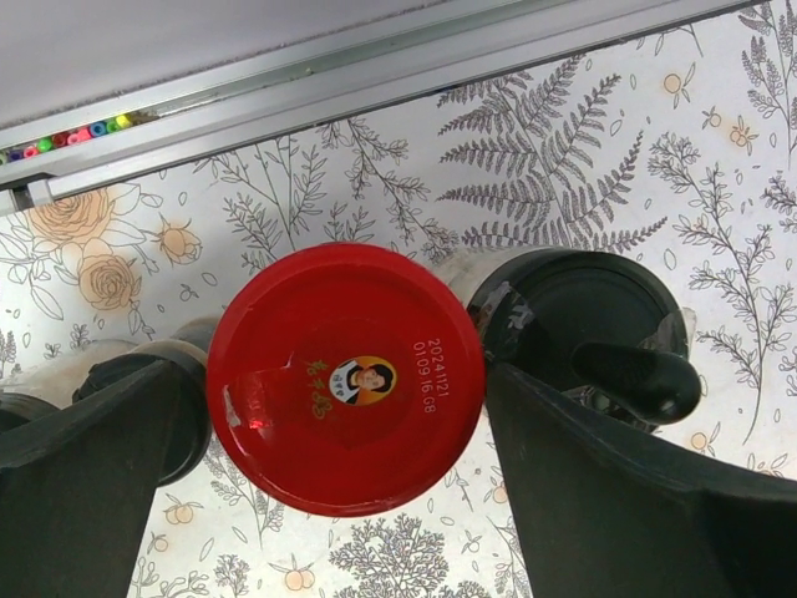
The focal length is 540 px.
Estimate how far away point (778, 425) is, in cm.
26.9
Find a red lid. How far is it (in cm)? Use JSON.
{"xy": [345, 360], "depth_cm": 12.4}
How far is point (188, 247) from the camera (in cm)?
25.2
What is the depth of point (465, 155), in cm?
25.1
